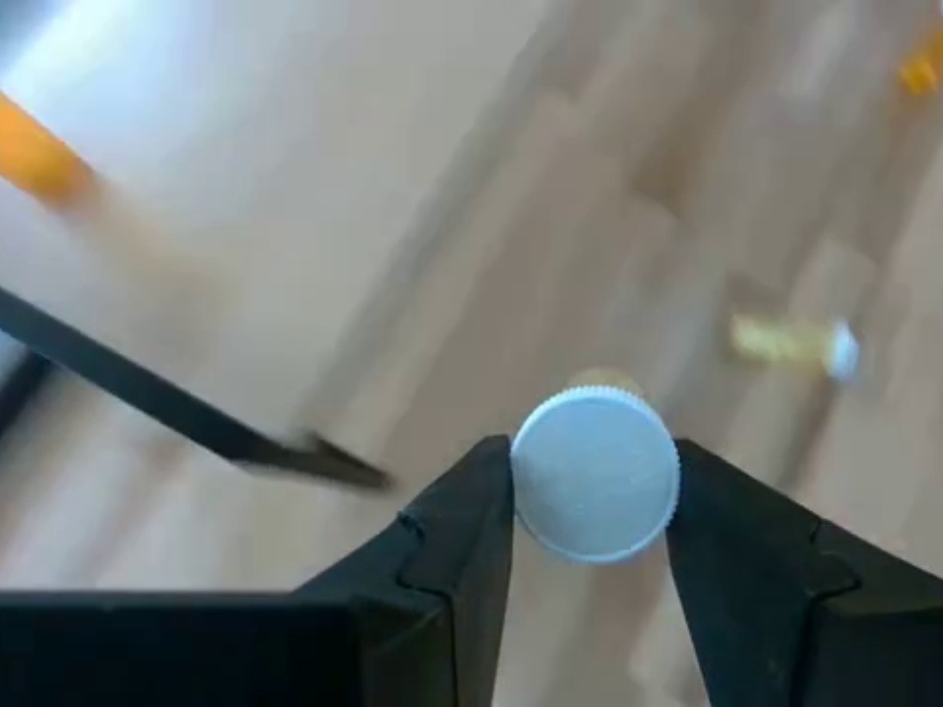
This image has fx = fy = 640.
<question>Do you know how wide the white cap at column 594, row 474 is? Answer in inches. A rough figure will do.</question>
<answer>1 inch</answer>
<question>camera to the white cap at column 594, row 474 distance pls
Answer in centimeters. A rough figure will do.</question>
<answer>10 centimeters</answer>
